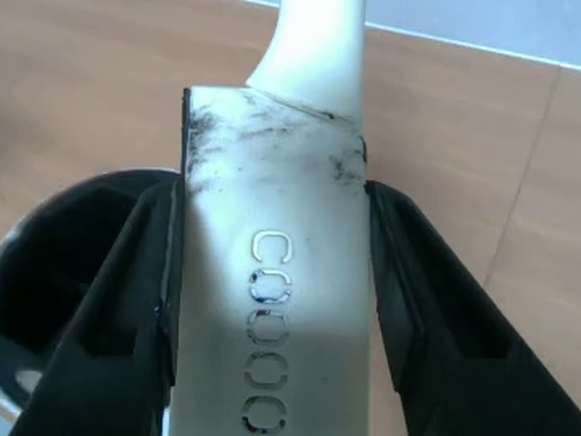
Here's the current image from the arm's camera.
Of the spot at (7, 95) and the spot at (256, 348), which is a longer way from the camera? the spot at (7, 95)
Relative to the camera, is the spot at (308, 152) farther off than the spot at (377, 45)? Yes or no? no
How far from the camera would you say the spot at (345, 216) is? 12.1 centimetres
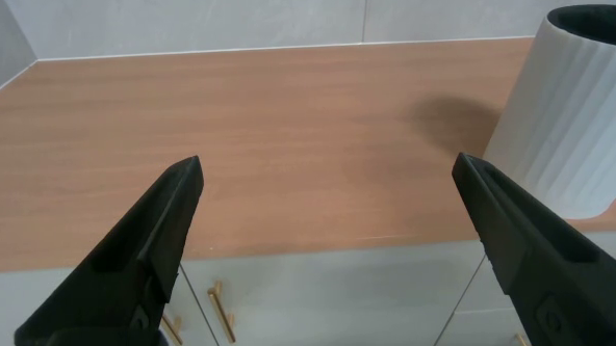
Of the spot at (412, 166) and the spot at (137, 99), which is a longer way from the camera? the spot at (137, 99)
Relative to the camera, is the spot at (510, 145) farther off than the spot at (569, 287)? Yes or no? yes
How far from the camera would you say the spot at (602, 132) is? 33.8 centimetres
